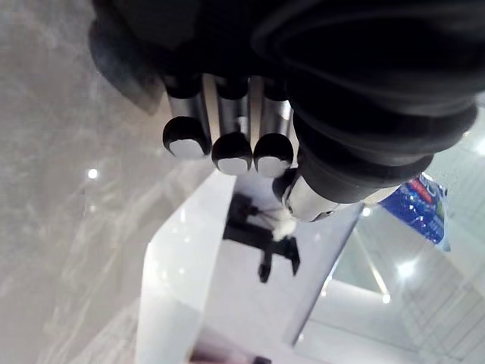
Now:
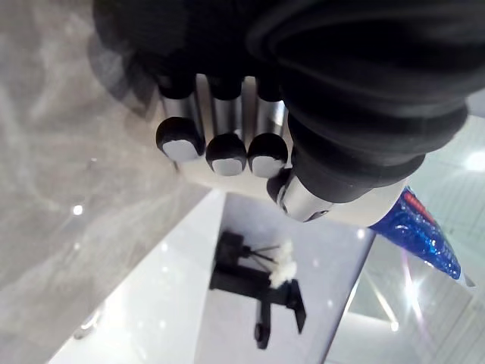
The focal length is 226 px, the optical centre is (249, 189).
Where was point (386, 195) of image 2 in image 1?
hidden
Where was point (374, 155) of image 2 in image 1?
on the gripper
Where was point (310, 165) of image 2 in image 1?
on the gripper
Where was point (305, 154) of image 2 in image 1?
on the gripper
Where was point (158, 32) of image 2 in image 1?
on the gripper
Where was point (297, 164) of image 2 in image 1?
on the gripper
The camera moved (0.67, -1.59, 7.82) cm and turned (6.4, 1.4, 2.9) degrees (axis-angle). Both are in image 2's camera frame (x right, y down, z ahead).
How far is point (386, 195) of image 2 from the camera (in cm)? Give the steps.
Match in image 1: hidden, so can't triangulate
Estimated depth: about 12.4 cm
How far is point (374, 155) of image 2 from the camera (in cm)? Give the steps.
Match in image 1: it moves with the camera, so can't triangulate
Estimated depth: about 5.9 cm
